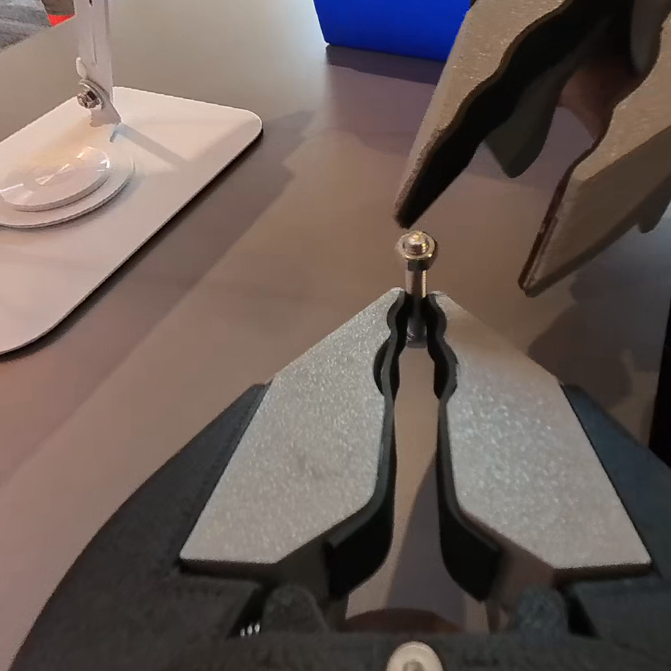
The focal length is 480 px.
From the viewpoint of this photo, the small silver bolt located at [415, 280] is 12.6 centimeters away.
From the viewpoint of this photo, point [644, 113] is 9.6 centimeters away.
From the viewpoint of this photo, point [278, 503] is 7.4 centimeters away.
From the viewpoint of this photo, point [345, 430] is 8.6 centimeters away.
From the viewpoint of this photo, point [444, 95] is 12.5 centimeters away.
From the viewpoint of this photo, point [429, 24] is 35.8 centimeters away.
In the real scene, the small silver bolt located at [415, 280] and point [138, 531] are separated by 8.3 centimeters, point to point.
